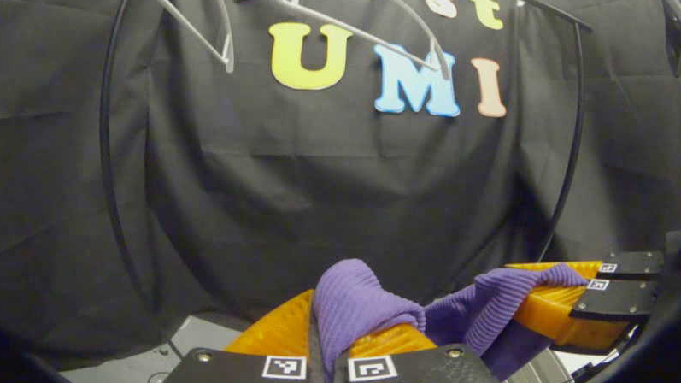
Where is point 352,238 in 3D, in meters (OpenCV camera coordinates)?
(0.047, 0.206, 1.022)

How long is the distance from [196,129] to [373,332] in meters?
1.02

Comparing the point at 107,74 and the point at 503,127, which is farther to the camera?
the point at 503,127

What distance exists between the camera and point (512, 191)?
1001mm

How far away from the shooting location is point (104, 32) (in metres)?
0.55

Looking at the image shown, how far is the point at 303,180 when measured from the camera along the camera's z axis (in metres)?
0.96

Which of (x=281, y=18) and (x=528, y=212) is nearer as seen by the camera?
(x=281, y=18)

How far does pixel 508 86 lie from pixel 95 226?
1776mm

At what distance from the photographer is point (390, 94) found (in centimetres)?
93.1

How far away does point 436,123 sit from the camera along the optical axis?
36.58 inches

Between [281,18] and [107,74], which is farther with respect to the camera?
[281,18]

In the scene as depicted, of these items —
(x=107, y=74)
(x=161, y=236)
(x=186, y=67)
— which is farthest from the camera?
(x=161, y=236)

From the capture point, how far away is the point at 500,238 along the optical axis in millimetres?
1149

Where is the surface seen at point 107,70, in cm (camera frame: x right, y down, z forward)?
(-43.6, -23.4, 32.0)

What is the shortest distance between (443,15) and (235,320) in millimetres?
1880

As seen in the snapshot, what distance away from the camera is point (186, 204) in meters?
0.96

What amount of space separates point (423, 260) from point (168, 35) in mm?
1506

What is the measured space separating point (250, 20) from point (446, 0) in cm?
83.3

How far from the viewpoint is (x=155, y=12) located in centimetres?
72.3

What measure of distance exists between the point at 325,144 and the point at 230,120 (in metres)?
0.37

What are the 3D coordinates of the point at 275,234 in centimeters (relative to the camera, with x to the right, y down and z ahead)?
(-24.0, 19.0, 100.2)

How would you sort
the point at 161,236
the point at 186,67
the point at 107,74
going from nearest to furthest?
the point at 107,74 → the point at 186,67 → the point at 161,236

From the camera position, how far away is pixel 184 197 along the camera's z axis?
95.0 cm
